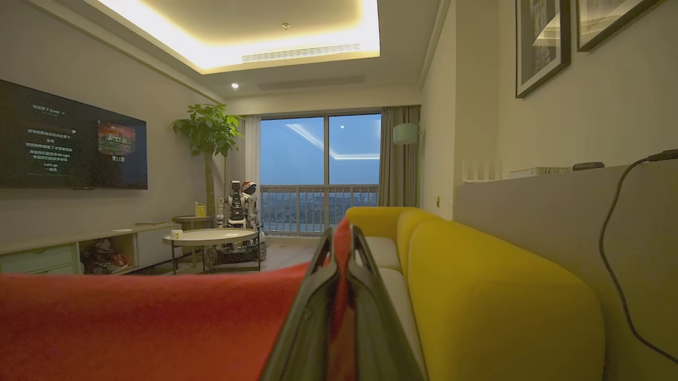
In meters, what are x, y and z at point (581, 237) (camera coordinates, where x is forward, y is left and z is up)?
(0.604, -0.575, -0.060)

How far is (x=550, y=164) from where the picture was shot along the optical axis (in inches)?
46.08

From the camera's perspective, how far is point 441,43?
2307 mm

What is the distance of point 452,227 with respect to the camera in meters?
1.143

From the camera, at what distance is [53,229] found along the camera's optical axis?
6.571 feet

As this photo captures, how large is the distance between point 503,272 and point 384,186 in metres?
3.348

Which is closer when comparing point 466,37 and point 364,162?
point 466,37

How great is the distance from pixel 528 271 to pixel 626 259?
166 millimetres

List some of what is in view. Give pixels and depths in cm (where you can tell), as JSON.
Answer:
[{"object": "round table", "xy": [212, 236], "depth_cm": 227.1}, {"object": "red cloth", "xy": [133, 323]}, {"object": "cable", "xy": [612, 268]}, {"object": "wall TV", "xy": [69, 139], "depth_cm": 205.5}]

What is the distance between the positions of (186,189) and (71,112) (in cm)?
147.5

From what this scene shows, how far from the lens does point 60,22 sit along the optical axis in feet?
6.511

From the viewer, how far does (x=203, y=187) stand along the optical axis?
12.285ft

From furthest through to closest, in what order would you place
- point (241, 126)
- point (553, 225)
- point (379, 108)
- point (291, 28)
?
point (241, 126) → point (379, 108) → point (291, 28) → point (553, 225)

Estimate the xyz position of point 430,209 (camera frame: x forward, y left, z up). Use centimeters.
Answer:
(267.9, -93.5, 2.8)

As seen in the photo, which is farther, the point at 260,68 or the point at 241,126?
the point at 241,126

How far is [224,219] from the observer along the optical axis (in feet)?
10.193

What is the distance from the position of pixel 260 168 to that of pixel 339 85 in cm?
184.7

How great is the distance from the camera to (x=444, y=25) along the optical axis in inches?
84.46
